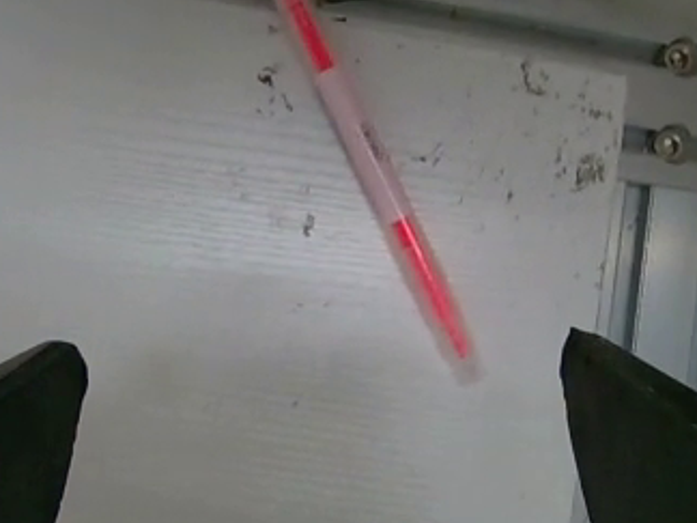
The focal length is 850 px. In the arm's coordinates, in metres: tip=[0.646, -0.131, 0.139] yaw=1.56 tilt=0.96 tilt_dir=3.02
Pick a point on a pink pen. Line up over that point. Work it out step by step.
Pink pen: at (368, 156)
Spot straight below the gripper: (279, 339)
Gap right in the image: about 0.026 m
Gap up in the image: about 0.054 m
Image right, in the arm's axes = (cos(yaw), sin(yaw)) = (cos(1.56), sin(1.56)) = (0.011, 1.000)
Image up, in the arm's axes = (-sin(yaw), cos(yaw)) = (-1.000, 0.011)
Move = gap right * image right + gap up * image up = 0.026 * (0.011, 1.000) + 0.054 * (-1.000, 0.011) = (-0.054, 0.027) m
Goal = tip + move = (0.646, -0.131) + (-0.054, 0.027) = (0.592, -0.104) m
Distance to move = sqrt((-0.054)^2 + 0.027^2) = 0.060 m
Lined up before the move (within 0.02 m)? 0.060 >= 0.02, so no
